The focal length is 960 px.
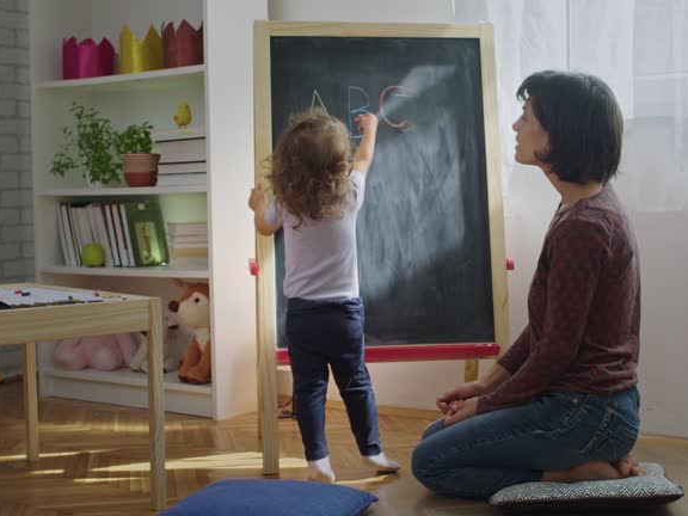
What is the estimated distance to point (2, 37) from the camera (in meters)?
4.64

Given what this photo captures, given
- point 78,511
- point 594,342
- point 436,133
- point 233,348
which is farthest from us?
point 233,348

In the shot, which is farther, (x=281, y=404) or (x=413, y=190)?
(x=281, y=404)

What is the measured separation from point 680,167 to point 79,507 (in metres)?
2.17

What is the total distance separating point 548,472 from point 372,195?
1207 millimetres

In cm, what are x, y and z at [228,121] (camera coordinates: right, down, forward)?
(-46, -55, 385)

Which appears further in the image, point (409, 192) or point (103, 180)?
point (103, 180)

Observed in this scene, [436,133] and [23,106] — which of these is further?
[23,106]

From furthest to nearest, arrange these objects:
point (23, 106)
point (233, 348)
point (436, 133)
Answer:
point (23, 106)
point (233, 348)
point (436, 133)

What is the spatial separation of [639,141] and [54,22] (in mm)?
2659

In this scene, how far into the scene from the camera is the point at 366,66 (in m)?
3.21

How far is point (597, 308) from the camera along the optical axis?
7.18 feet

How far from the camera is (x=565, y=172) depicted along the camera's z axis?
2.28 m

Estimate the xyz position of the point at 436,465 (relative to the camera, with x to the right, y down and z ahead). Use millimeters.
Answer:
(228, 510, 2355)

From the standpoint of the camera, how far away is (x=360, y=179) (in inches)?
116

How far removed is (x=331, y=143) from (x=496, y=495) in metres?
1.12

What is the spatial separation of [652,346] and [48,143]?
9.03 feet

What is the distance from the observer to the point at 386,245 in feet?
10.4

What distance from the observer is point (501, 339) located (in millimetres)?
3099

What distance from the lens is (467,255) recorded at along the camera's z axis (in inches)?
124

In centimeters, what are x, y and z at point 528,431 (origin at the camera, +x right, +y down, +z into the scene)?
(43, 40, 222)

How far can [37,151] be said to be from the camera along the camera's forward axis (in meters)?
4.32

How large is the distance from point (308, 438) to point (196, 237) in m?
1.43
